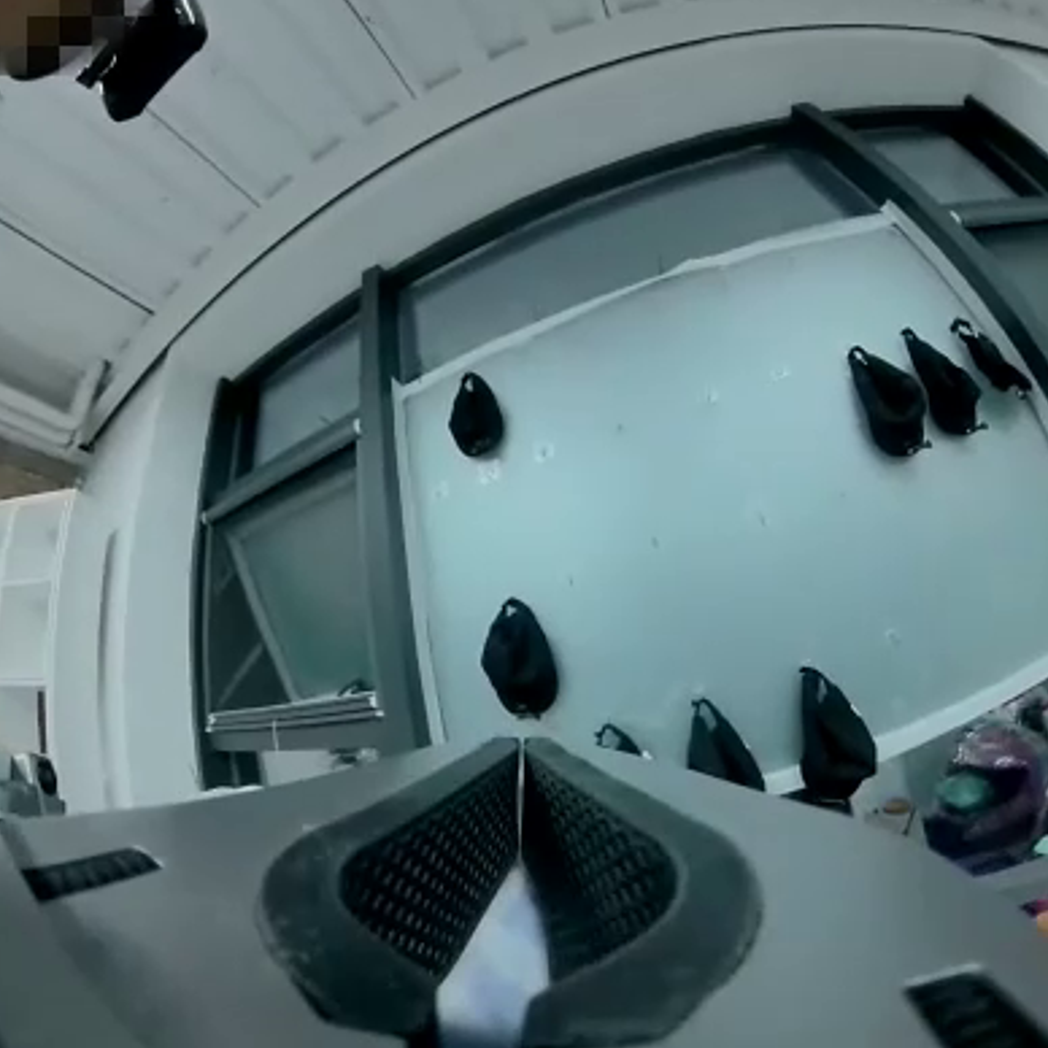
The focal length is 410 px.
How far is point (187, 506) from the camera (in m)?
1.360
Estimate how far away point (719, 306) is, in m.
0.908
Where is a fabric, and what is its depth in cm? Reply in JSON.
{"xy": [522, 671], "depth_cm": 79.6}
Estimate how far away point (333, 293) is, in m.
1.422
